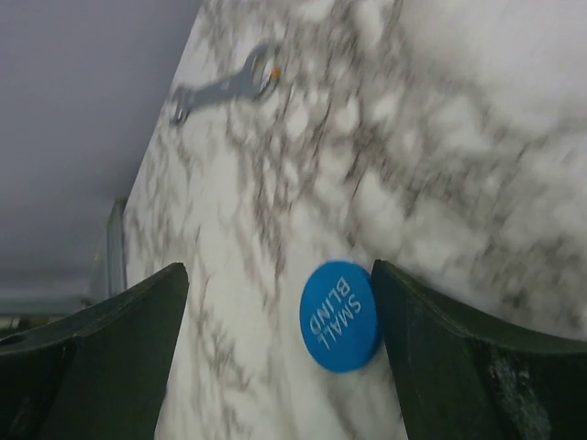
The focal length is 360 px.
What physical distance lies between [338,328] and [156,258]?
0.303 m

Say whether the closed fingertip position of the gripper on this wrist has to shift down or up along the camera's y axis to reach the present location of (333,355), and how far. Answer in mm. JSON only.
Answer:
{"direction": "down", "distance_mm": 38}

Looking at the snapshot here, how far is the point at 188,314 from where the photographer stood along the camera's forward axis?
30.9 centimetres

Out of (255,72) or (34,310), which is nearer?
(255,72)

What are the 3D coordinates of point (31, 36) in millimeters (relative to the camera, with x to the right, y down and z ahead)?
(-317, -223, 428)

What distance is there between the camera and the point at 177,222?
0.364 metres

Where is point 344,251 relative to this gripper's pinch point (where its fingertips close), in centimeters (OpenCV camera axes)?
(2.9, -0.6, 2.2)

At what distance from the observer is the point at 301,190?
0.206m

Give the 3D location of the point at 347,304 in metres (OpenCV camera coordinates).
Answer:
(0.022, 0.036, 0.155)

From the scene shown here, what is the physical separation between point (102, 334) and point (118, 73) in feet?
1.667

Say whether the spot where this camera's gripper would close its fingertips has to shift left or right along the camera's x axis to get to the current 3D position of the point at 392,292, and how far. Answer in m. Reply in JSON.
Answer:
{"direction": "right", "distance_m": 0.038}

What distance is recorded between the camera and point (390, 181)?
0.155m

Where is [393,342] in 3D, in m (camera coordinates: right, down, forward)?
(0.032, 0.039, 0.117)

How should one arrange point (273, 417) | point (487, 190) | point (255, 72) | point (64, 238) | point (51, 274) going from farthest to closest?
point (51, 274)
point (64, 238)
point (255, 72)
point (273, 417)
point (487, 190)

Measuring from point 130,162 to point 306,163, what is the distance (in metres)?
0.478

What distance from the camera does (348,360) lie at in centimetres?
15.0

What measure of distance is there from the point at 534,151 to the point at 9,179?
2.179 ft

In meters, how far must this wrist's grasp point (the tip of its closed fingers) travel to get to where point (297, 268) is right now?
0.050

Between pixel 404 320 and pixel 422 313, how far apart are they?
0.052 ft

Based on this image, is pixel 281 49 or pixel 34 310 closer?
pixel 281 49

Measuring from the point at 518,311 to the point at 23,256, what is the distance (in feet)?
2.559

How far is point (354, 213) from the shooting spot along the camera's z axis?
0.557 feet

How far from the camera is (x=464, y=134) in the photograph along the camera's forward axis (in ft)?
0.429

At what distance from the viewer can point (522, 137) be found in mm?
115

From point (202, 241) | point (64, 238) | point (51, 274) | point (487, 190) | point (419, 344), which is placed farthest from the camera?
point (51, 274)

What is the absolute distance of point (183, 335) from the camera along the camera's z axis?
0.311 m

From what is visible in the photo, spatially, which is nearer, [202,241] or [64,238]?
[202,241]
